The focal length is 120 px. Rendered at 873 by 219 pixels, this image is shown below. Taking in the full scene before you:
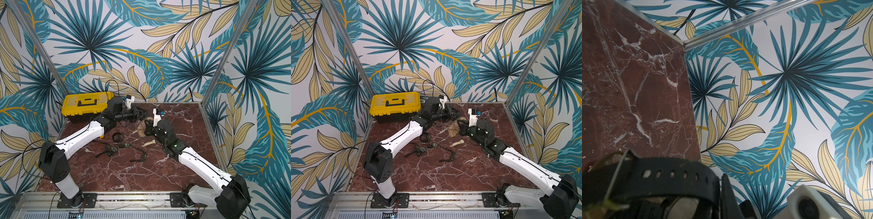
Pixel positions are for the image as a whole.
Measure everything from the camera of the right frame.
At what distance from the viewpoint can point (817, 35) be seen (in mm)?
529

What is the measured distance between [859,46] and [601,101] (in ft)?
2.737

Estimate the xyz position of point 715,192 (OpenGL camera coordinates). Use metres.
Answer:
(-0.007, -0.044, -0.069)

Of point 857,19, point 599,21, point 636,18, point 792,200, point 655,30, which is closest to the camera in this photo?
point 792,200

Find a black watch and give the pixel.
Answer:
[665,175]

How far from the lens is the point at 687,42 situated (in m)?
0.649

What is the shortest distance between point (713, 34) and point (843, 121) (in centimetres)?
67.3

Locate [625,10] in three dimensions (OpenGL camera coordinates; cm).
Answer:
(-30.1, 27.1, -33.3)

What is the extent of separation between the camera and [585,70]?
9.12 inches

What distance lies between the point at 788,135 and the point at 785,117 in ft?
0.270

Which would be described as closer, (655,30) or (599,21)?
(599,21)

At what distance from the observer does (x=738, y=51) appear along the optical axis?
616 millimetres

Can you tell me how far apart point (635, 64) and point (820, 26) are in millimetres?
696

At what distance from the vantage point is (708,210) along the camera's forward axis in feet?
0.206

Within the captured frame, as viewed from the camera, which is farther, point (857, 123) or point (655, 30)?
point (857, 123)

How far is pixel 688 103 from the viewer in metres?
0.591

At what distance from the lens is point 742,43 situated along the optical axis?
0.608 meters

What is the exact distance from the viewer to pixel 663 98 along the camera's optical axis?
0.433 meters
